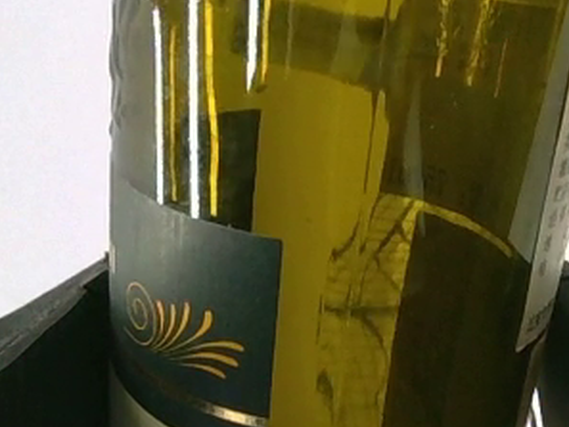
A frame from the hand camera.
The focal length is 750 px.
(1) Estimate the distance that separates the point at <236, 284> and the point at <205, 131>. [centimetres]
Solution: Around 2 centimetres, point to point.
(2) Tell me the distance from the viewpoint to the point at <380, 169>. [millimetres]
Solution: It's about 91 millimetres away.
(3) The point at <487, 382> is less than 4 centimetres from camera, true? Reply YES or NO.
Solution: NO
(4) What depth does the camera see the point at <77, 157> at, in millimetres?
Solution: 661 millimetres.
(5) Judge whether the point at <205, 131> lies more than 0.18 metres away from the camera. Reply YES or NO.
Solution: NO
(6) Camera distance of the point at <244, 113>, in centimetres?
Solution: Looks like 9 centimetres.
